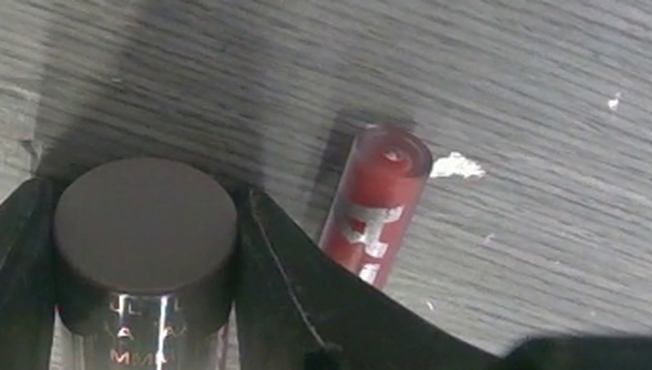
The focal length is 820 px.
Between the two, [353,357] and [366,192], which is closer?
[353,357]

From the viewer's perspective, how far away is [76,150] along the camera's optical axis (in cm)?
13.8

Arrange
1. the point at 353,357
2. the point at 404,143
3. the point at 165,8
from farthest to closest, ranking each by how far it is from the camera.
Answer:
the point at 404,143 > the point at 165,8 > the point at 353,357

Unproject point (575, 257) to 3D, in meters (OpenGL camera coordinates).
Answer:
(0.046, -0.013, -0.168)

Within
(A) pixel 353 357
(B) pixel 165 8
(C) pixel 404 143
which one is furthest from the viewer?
(C) pixel 404 143

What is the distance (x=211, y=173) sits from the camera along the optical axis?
0.473ft

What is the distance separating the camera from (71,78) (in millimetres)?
127

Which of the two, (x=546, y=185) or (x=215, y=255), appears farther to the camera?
(x=546, y=185)

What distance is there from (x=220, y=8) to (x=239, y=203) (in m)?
0.032

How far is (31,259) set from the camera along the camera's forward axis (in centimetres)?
10.5

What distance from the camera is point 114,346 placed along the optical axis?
125 millimetres

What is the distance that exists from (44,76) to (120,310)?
39mm

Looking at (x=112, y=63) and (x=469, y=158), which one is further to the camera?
(x=469, y=158)

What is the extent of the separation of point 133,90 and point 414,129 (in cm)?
4.7

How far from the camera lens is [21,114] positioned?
5.16 inches

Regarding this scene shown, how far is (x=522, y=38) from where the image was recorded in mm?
131

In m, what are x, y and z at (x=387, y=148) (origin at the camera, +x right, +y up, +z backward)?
(0.009, 0.006, -0.139)

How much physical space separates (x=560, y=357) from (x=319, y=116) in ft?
0.337

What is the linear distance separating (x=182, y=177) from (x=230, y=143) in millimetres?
12

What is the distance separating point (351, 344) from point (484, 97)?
0.222 feet

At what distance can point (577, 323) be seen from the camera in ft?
0.600

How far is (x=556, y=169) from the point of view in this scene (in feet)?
0.496

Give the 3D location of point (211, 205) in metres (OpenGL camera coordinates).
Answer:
(-0.018, -0.003, -0.130)
